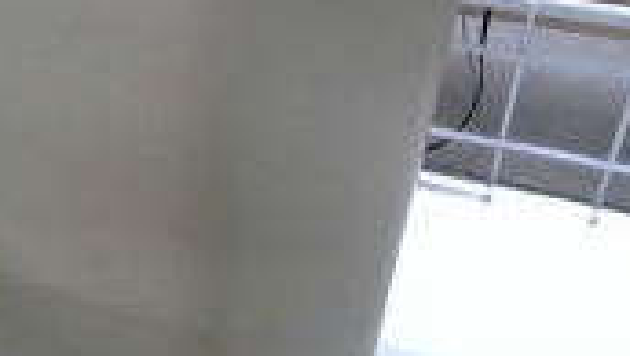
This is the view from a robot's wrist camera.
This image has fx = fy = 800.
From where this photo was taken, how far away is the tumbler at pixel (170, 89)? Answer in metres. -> Approximately 0.074 metres.
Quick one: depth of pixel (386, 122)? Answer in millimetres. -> It's roughly 89 millimetres from the lens.
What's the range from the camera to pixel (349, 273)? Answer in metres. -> Roughly 0.103 metres.
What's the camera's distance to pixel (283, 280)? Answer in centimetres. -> About 9.5 centimetres.
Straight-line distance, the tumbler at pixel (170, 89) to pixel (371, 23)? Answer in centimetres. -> Roughly 2.1 centimetres in a straight line.
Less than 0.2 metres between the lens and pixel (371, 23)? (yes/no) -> yes
